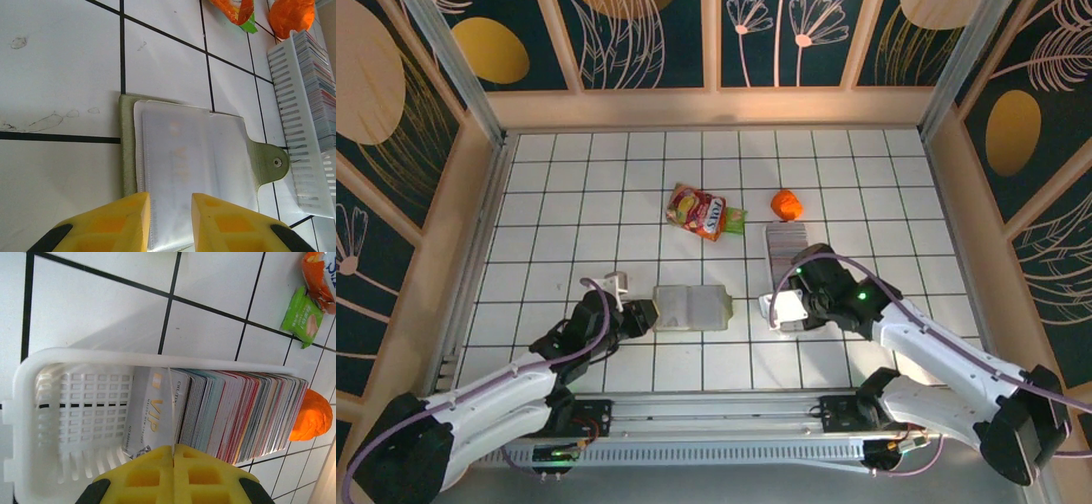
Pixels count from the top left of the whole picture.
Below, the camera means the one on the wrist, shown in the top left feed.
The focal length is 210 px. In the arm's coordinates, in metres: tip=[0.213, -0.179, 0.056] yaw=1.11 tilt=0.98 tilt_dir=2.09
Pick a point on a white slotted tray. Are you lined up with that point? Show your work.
White slotted tray: at (286, 94)
Where the gripper would land if lowered straight down: (120, 199)
Gap right in the image ≈ 0.241 m
Gap up in the image ≈ 0.138 m
Image right, in the arm's axes = (cos(yaw), sin(yaw)) = (cos(1.11), sin(1.11)) = (0.445, 0.896)
Image up, in the arm's axes = (-sin(yaw), cos(yaw)) = (-0.896, 0.445)
Move = gap right × image right + gap up × image up = 0.241 × (0.445, 0.896) + 0.138 × (-0.896, 0.445) = (-0.016, 0.277) m
Target = tip + move = (0.213, -0.179) + (-0.016, 0.277) = (0.197, 0.098) m
Length of the move = √((-0.016)² + 0.277²) = 0.277 m
Lined up (within 0.02 m)? 0.277 ≥ 0.02, so no
